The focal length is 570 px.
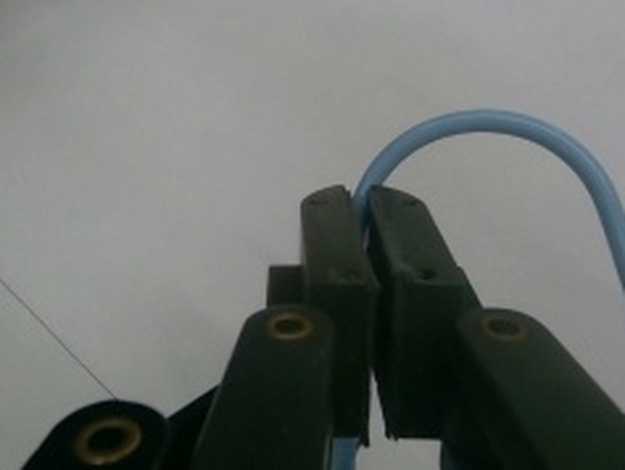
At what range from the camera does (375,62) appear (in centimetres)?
22.8

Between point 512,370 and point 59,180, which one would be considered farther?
point 59,180

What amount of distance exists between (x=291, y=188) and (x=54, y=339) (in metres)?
0.093

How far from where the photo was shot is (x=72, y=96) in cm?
22.1

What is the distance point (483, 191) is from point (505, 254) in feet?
0.080

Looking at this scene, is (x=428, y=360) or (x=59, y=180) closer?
(x=428, y=360)

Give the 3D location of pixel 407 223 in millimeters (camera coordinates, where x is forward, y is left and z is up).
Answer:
(97, -16, 2)

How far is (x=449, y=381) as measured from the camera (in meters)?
0.079

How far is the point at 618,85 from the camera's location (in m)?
0.223

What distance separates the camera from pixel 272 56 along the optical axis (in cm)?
22.9

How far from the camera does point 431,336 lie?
0.079m

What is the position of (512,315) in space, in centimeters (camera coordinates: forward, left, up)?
(7.7, -2.7, -1.1)

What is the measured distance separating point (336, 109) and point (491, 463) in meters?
0.170

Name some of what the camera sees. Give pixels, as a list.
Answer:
- blue hanger [568,149]

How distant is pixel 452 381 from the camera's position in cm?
7.8

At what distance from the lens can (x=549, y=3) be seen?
240mm

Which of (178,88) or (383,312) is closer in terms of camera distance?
(383,312)
